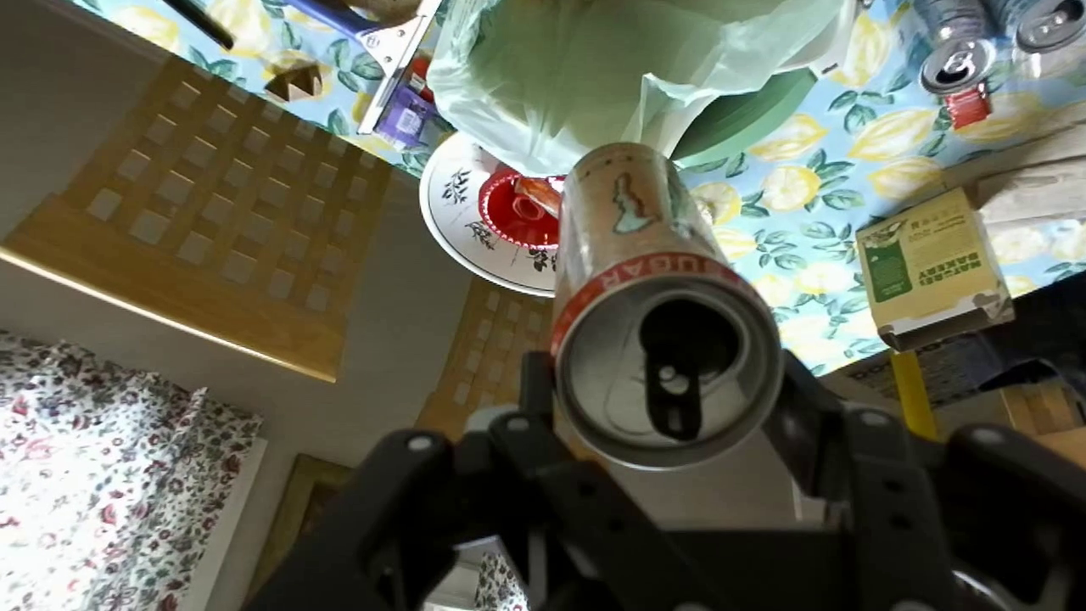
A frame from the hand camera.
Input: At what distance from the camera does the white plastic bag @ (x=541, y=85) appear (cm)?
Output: That's 48.2 cm.
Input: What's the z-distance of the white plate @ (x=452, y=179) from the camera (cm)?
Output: It's 78.3 cm away.
